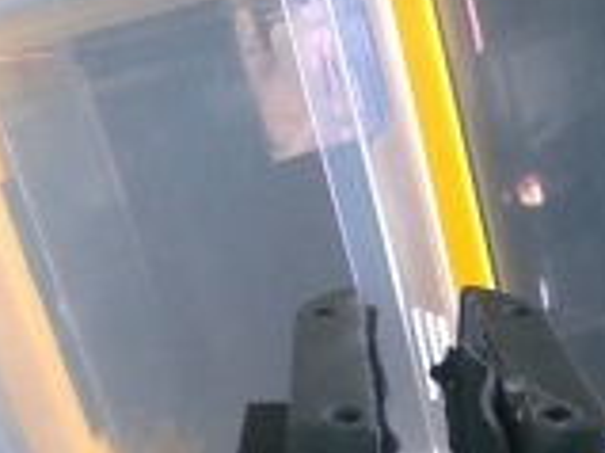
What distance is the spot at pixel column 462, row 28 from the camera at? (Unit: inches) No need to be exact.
The depth of the spot at pixel column 462, row 28 is 6 in.
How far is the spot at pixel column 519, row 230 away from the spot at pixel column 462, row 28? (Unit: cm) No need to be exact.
Taking depth into account, the spot at pixel column 519, row 230 and the spot at pixel column 462, row 28 are 4 cm apart.
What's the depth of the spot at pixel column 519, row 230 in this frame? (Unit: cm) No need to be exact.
The spot at pixel column 519, row 230 sits 17 cm from the camera.
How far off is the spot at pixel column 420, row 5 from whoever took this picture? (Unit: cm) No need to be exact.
The range from the camera to the spot at pixel column 420, row 5 is 16 cm.
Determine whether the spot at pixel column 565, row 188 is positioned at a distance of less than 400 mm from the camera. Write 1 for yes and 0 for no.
1
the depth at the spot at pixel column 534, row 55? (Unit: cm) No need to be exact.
The depth of the spot at pixel column 534, row 55 is 16 cm.
